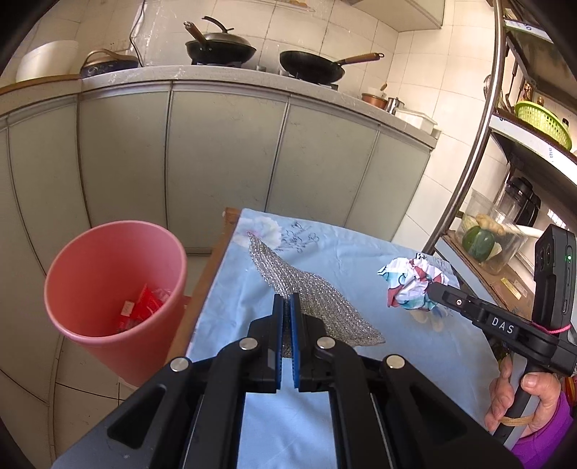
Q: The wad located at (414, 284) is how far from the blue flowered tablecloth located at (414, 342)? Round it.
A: 13 centimetres
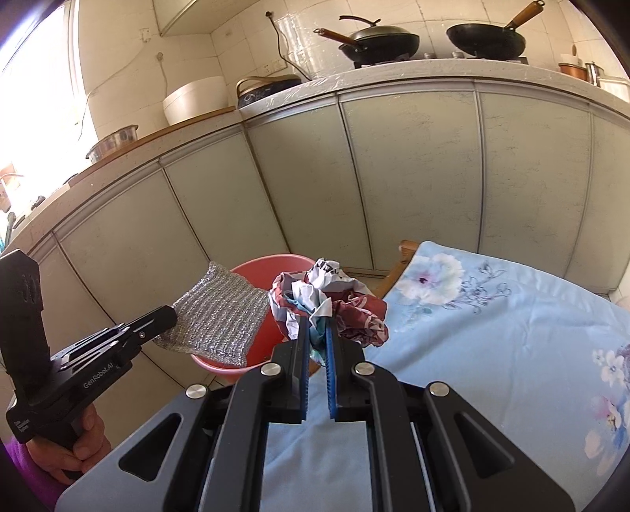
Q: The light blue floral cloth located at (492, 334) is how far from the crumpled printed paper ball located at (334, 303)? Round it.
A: 19 centimetres
